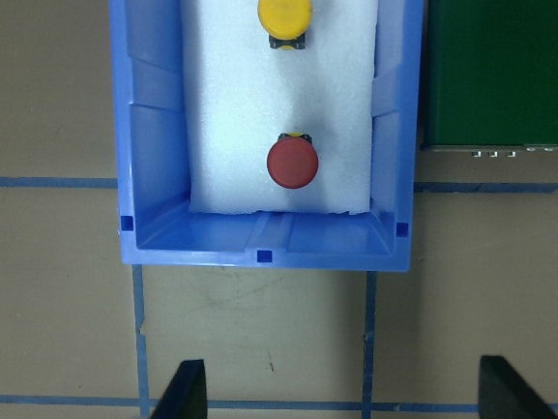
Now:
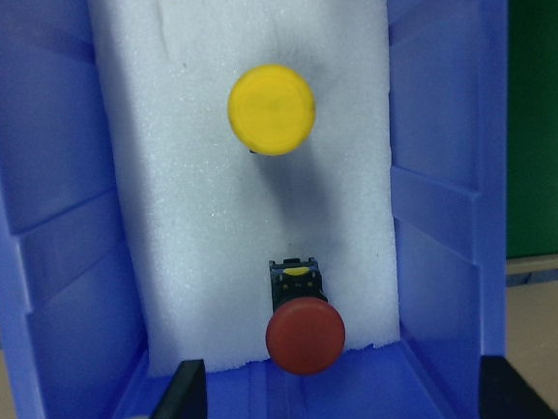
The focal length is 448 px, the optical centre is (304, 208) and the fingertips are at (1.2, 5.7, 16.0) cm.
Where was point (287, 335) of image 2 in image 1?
[280, 159]
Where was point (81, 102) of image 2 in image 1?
[168, 8]
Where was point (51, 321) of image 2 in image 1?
[140, 121]
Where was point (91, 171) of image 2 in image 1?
[169, 54]
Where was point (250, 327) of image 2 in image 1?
[262, 185]
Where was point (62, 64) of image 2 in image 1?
out of view
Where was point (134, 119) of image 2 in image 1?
[199, 27]
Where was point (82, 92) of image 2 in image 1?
[169, 2]
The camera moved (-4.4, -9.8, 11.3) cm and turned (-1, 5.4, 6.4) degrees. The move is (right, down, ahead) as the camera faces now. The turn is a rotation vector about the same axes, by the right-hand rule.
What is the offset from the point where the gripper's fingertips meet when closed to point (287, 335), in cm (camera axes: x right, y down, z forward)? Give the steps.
Match in image 1: (280, 159)
Lens distortion: small
Corrected for the turn = (280, 159) rotated by (1, -5.4, -6.4) degrees = (231, 156)
Disparity in y = 156 - 335 = -179 px
Pixels from centre = 156 - 208 = -52 px
Depth = (focal length * move down - pixels from centre * move ahead) / disparity = (448 * (-9.8) - (-52) * 11.3) / (-179) = (-4390.4 - (-587.6)) / (-179) = -3802.8 / (-179) = 21.2 cm
Right of the camera = (x - centre x) * depth / focal length = (287 - 304) * 21.2 / 448 = -0.8 cm
Down from the camera = (y - centre y) * depth / focal length = (335 - 208) * 21.2 / 448 = 6.0 cm
Offset = (right, down, depth) - fingertips = (-0.8, 6.0, 21.2) - (1.2, 5.7, 16.0) = (-2.0, 0.3, 5.2) cm
If I closed now, would that point be between the fingertips? no
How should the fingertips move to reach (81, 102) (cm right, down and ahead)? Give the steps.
Match in image 1: (168, 8)
Lens distortion: small
Corrected for the turn = (168, 8) rotated by (1, -5.4, -6.4) degrees = (96, 11)
Disparity in y = 11 - 102 = -91 px
Pixels from centre = 11 - 208 = -197 px
Depth = (focal length * move down - pixels from centre * move ahead) / disparity = (448 * (-9.8) - (-197) * 11.3) / (-91) = (-4390.4 - (-2226.1)) / (-91) = -2164.3 / (-91) = 23.8 cm
Right of the camera = (x - centre x) * depth / focal length = (81 - 304) * 23.8 / 448 = -11.8 cm
Down from the camera = (y - centre y) * depth / focal length = (102 - 208) * 23.8 / 448 = -5.6 cm
Offset = (right, down, depth) - fingertips = (-11.8, -5.6, 23.8) - (1.2, 5.7, 16.0) = (-13.0, -11.3, 7.8) cm
If I closed now, would that point be between the fingertips? no
